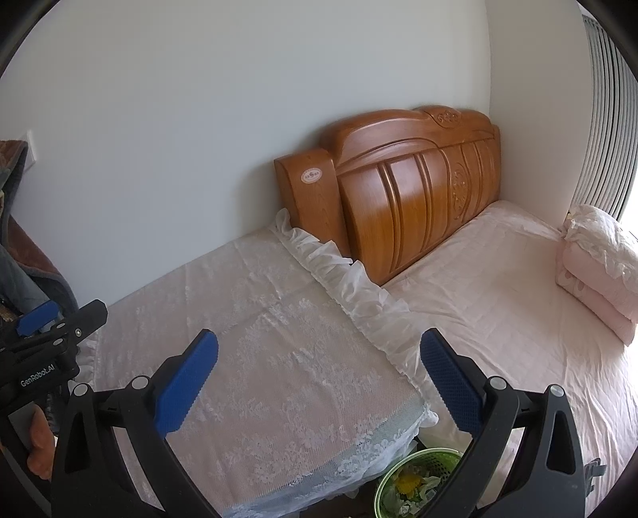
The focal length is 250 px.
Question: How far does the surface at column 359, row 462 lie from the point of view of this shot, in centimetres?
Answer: 25.3 cm.

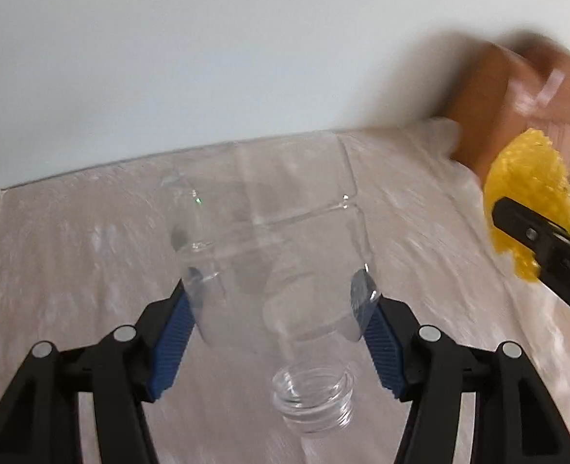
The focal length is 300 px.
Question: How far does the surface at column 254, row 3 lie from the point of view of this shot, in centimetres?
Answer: 20.1 cm.

